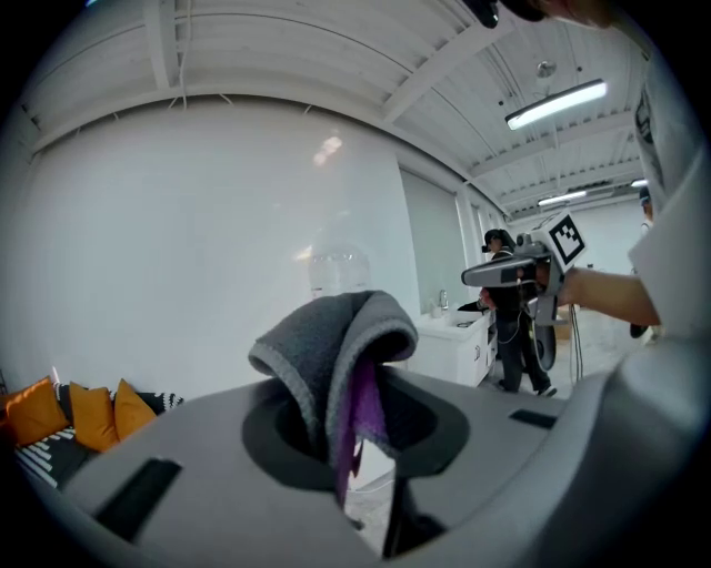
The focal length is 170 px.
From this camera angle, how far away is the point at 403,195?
1461 millimetres

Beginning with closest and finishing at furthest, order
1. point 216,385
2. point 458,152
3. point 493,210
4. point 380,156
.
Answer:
point 216,385 < point 380,156 < point 458,152 < point 493,210

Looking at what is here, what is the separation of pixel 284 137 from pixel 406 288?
5.084ft

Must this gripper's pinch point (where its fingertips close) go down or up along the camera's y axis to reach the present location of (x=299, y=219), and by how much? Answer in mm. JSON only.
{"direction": "up", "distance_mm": 465}

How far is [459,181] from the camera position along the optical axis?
206.0 cm

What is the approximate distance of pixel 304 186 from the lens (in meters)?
1.015

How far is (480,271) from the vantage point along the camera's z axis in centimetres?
20.4

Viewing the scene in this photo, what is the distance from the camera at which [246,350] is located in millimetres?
801

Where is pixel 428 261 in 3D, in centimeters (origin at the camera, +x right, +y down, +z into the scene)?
(83.1, -25.7, 180.6)

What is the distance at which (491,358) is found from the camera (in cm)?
129.8

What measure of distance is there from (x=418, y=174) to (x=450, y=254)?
113.1 centimetres

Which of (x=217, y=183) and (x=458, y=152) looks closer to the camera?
(x=217, y=183)

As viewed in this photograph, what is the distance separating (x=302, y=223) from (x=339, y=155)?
2.283 ft

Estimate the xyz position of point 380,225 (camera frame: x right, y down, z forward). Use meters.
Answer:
(0.203, -0.469, 1.297)

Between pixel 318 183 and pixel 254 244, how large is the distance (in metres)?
0.608

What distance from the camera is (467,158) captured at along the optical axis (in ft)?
5.661

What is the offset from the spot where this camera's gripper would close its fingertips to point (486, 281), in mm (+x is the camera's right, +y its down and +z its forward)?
(177, -57, 92)

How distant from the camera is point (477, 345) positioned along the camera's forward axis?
3.624 feet

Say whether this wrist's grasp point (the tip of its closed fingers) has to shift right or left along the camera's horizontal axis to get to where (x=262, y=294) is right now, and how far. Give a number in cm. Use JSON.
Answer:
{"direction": "left", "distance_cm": 52.7}

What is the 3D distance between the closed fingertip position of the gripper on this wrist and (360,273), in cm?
63.6

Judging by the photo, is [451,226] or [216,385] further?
[451,226]

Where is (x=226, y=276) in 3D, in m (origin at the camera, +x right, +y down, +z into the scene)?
(-0.700, -0.038, 0.778)

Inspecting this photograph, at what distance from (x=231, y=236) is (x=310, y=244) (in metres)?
0.468

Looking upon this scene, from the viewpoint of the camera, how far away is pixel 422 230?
5.873 feet

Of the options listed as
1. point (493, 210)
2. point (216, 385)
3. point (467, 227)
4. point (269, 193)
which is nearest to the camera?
point (216, 385)

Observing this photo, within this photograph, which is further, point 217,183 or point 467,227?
point 467,227

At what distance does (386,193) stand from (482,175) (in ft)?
6.237
